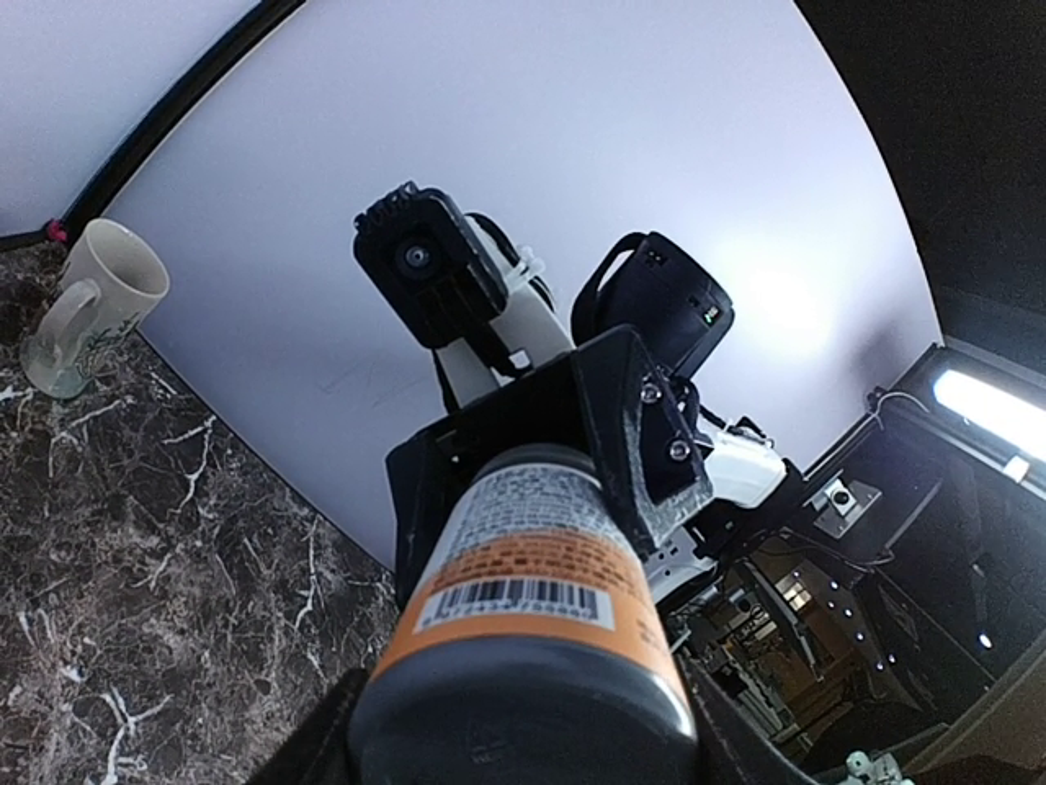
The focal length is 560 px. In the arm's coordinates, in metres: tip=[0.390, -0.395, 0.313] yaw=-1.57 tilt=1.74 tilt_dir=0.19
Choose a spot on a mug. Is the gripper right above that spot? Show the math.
Mug: at (115, 282)
Where the gripper would land: (522, 692)
Gap right in the image ≈ -0.270 m
Gap up in the image ≈ 0.265 m
Image right, in the arm's axes = (cos(yaw), sin(yaw)) = (cos(-1.57), sin(-1.57)) = (0.001, -1.000)
Image up, in the arm's axes = (-sin(yaw), cos(yaw)) = (1.000, 0.001)
Move = gap right · image right + gap up · image up = -0.270 · (0.001, -1.000) + 0.265 · (1.000, 0.001) = (0.265, 0.270) m
Goal = tip + move = (0.390, -0.395) + (0.265, 0.270) = (0.655, -0.125) m
Distance to move = √(0.265² + 0.270²) = 0.378 m
Lined up (within 0.02 m)? 0.378 ≥ 0.02, so no
